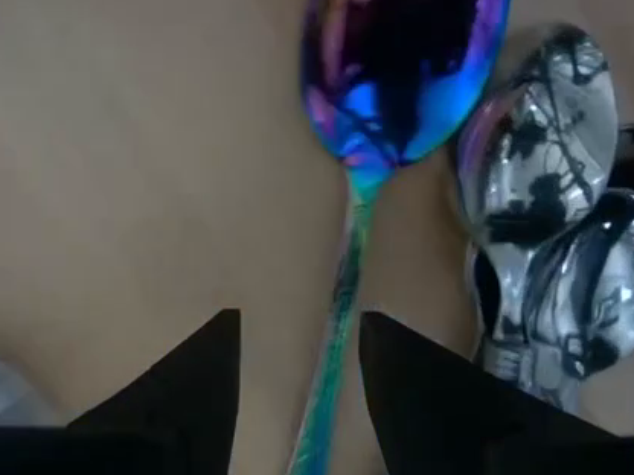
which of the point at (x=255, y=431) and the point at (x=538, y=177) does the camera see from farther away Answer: That's the point at (x=255, y=431).
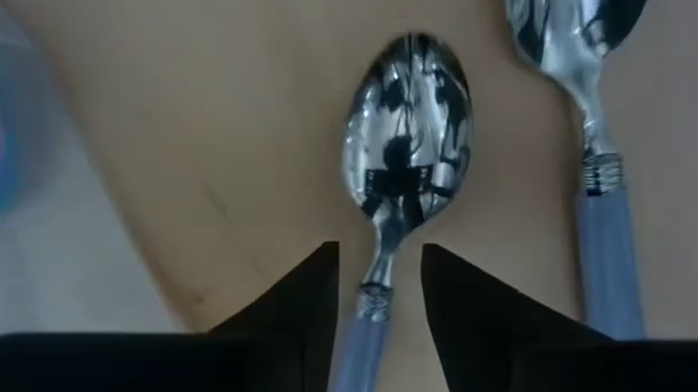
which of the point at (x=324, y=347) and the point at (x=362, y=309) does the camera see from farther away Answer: That's the point at (x=362, y=309).
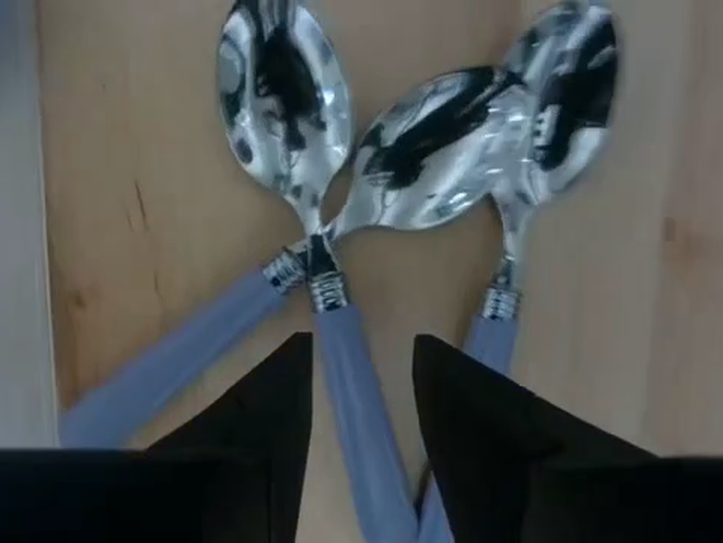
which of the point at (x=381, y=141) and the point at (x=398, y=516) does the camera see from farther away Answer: That's the point at (x=398, y=516).
